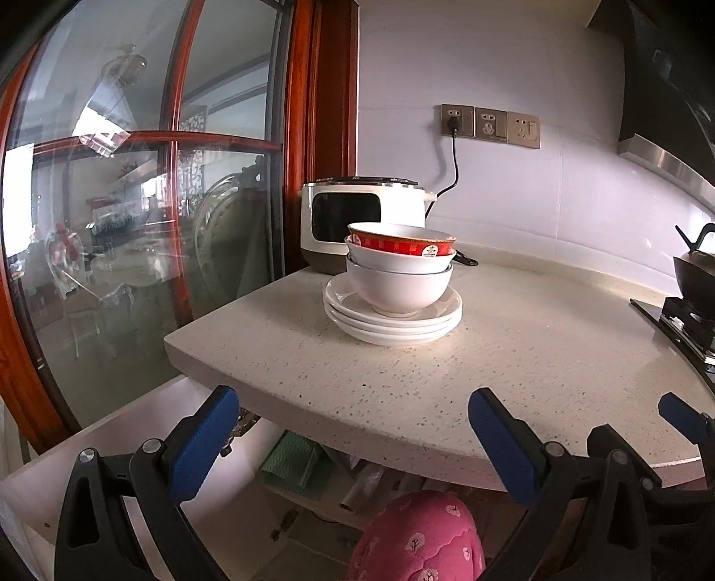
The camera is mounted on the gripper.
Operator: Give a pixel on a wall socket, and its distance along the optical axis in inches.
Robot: (467, 123), 20.2 inches
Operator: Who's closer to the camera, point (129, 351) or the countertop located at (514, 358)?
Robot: the countertop located at (514, 358)
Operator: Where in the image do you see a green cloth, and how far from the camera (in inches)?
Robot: (295, 465), 16.7 inches
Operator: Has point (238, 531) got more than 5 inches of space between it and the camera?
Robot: yep
